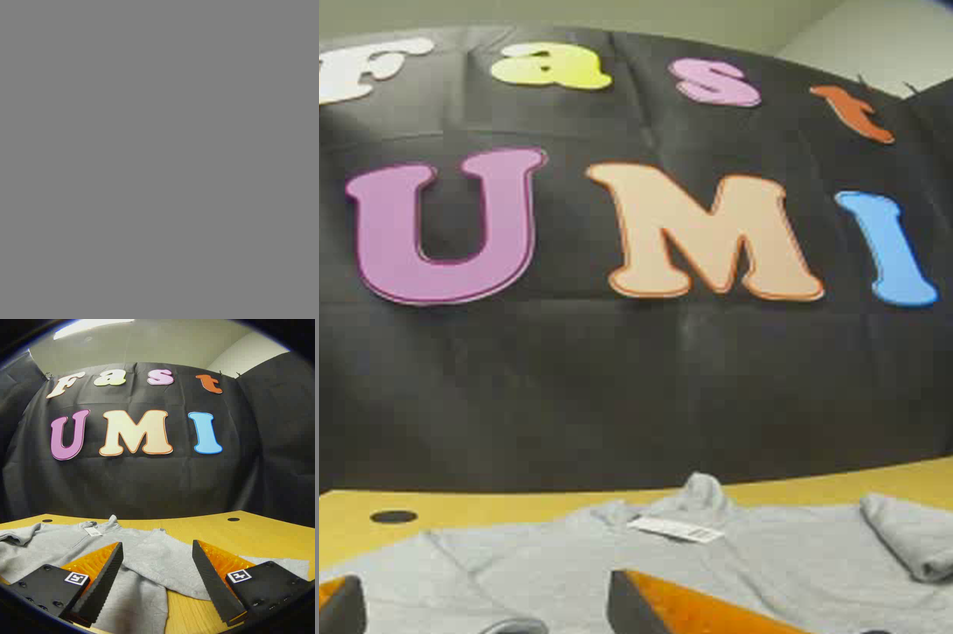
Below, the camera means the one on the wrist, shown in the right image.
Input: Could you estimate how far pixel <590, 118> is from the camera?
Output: 781 mm
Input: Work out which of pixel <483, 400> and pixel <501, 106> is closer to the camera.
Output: Pixel <483, 400>
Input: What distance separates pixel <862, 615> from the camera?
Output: 220 mm
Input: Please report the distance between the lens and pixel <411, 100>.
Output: 714 mm
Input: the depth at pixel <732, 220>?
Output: 744 mm
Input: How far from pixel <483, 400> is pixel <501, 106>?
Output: 555 mm
